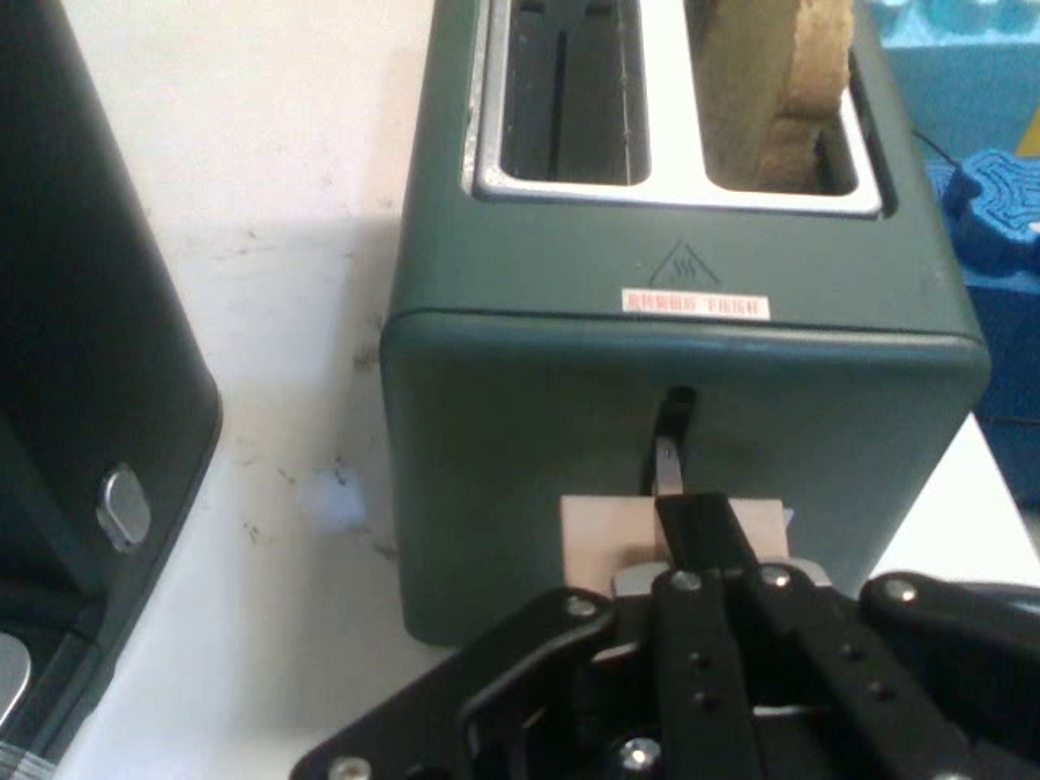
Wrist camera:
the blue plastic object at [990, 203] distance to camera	0.801 m
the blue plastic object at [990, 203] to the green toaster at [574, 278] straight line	0.711 m
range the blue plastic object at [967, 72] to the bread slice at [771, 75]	0.922 m
